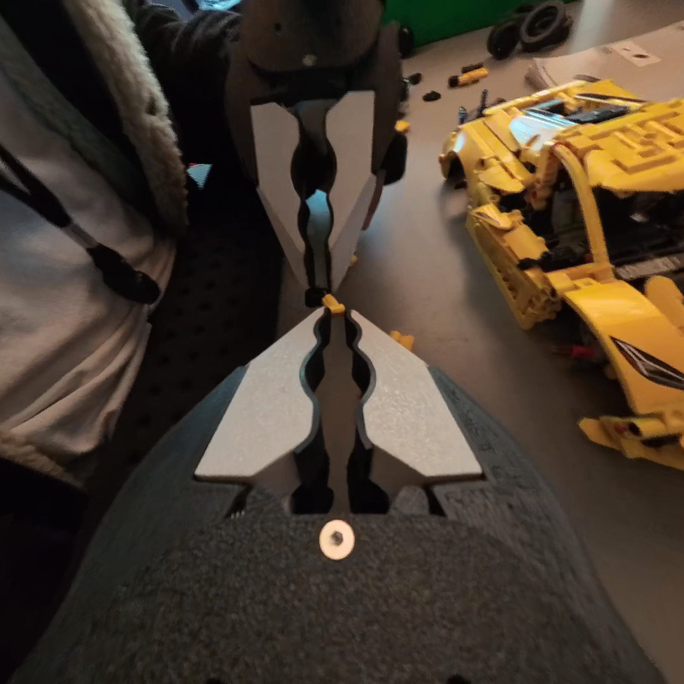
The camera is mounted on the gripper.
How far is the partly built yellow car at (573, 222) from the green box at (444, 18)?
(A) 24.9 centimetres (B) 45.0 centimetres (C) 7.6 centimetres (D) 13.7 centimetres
B
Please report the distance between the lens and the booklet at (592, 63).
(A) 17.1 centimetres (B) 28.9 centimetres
B
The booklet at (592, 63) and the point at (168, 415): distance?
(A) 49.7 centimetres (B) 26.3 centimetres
A
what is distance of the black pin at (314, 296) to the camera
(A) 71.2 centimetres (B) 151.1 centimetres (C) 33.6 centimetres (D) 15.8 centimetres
D
